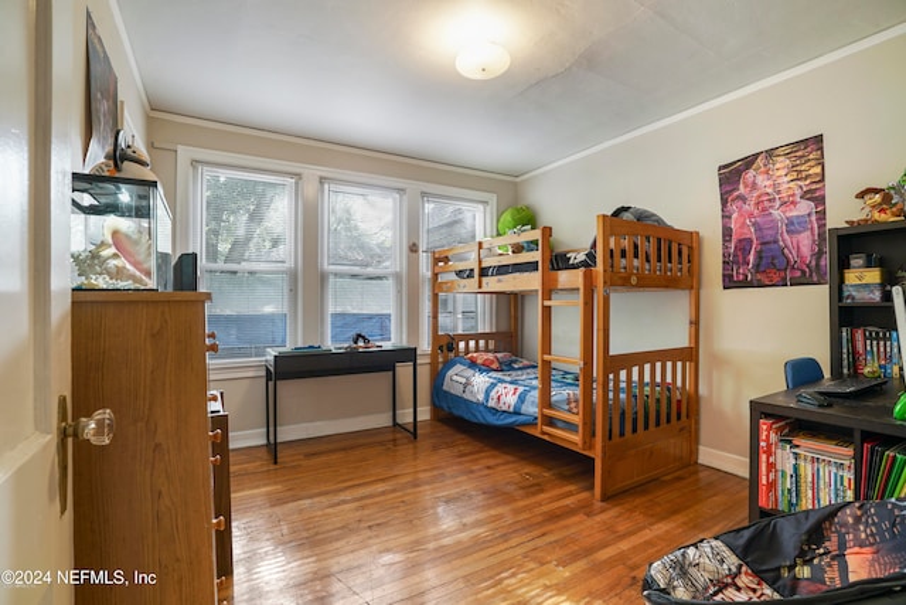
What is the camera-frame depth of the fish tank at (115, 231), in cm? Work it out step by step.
Opposite edges: (119, 177), (119, 289)
Actual span parallel to the image plane ≈ 29.8 cm
Span in pixels = 289 - 177 = 112 px
Focal length ≈ 430 px
Distance from the camera = focal length · actual span / span in pixels = 430 · 29.8 / 112 = 114.4 cm
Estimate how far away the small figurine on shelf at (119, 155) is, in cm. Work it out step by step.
Opposite edges: (88, 171), (152, 171)
Actual span parallel to the image plane ≈ 23.8 cm
Span in pixels = 152 - 88 = 64 px
Distance from the camera = focal length · actual span / span in pixels = 430 · 23.8 / 64 = 159.9 cm
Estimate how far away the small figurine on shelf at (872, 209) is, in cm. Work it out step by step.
Opposite edges: (846, 221), (905, 214)
Actual span parallel to the image plane ≈ 28.6 cm
Span in pixels = √((905 - 846)² + (221 - 214)²) = 59 px
Distance from the camera = focal length · actual span / span in pixels = 430 · 28.6 / 59 = 208.4 cm
